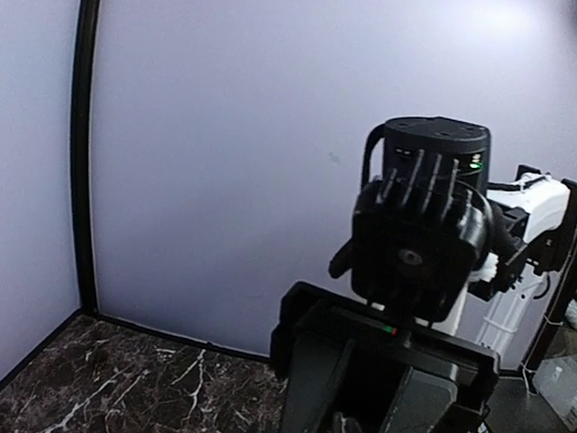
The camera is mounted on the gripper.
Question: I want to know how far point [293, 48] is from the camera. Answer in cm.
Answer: Estimated at 59.8cm.

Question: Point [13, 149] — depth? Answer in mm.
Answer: That's 533mm.

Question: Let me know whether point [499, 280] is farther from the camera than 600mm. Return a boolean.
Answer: false

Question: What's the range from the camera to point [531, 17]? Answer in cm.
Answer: Roughly 50.8cm.

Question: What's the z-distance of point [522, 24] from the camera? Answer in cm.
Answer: Somewhere near 51.5cm.

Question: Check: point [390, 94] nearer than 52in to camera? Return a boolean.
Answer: true

